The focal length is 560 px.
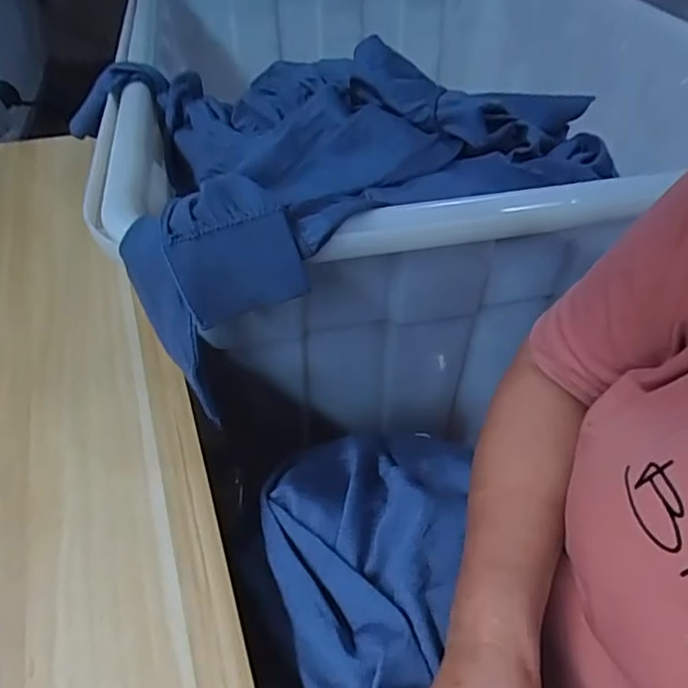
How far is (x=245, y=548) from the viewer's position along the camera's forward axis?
16.07 inches

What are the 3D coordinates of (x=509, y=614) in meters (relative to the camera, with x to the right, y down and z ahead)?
(0.076, 0.124, 0.259)

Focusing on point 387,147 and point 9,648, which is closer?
point 9,648

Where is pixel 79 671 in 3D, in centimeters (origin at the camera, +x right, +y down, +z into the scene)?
(-13.8, 17.1, 29.4)

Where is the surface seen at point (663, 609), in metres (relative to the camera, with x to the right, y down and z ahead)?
(0.123, 0.102, 0.217)

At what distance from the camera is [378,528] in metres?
0.389

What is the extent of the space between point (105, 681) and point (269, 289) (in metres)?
0.251

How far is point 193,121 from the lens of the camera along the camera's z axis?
0.600 meters

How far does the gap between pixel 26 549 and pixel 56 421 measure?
0.095m

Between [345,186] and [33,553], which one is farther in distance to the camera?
[345,186]

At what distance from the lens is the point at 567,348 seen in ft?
1.065

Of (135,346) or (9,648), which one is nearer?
(9,648)

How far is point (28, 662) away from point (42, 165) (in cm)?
55.6

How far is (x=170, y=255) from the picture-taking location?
388mm

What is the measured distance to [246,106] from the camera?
0.579m

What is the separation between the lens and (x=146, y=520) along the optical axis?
355 millimetres

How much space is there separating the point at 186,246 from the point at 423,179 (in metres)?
0.214

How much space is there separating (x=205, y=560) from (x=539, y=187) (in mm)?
373

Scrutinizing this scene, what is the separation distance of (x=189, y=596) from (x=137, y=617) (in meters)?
0.029

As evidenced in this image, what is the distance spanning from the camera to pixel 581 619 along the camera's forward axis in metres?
0.273

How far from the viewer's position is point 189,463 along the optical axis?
38.5 cm

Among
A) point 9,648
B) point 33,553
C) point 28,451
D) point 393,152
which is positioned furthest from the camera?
point 393,152

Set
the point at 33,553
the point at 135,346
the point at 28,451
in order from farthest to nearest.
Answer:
the point at 135,346
the point at 28,451
the point at 33,553
